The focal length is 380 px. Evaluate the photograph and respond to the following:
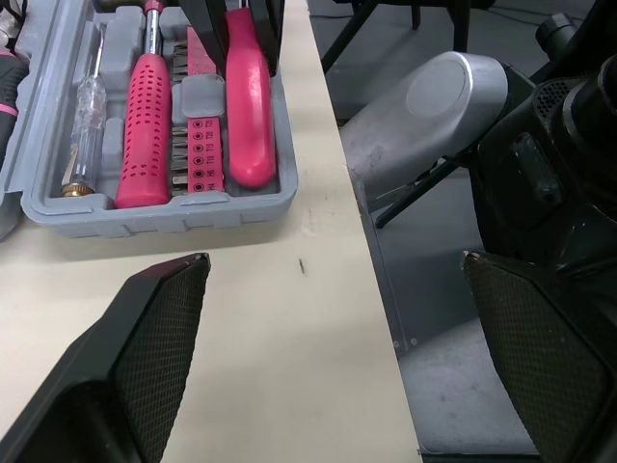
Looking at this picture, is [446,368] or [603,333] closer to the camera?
[603,333]

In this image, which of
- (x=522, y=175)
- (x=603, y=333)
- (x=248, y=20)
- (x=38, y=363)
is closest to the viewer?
(x=603, y=333)

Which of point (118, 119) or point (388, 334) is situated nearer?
point (388, 334)

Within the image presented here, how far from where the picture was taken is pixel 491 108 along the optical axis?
33.0 centimetres

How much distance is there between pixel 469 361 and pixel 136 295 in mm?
290

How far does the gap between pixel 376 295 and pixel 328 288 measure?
0.88 inches

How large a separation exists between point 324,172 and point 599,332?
0.156m

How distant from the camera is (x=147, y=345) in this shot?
0.212 feet

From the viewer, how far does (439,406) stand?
30.7 centimetres

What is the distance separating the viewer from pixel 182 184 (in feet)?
0.591

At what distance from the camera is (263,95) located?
18.0 cm

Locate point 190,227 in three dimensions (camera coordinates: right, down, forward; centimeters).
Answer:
(-5.5, -0.2, 17.8)

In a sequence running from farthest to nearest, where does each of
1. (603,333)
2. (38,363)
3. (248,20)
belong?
(248,20)
(38,363)
(603,333)

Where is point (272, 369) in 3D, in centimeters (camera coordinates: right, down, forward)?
(-1.5, 5.7, 15.7)

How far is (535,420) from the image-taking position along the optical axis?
74mm

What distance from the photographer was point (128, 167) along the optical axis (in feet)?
0.583

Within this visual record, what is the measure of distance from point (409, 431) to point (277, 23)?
0.183 metres

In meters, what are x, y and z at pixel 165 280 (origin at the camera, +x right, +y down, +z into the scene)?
(-0.029, 0.010, 0.076)

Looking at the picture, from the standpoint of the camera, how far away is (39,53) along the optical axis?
0.208m

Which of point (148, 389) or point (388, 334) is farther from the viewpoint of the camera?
point (388, 334)

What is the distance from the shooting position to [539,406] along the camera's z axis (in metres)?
0.072

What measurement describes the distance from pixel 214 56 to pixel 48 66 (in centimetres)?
9.6
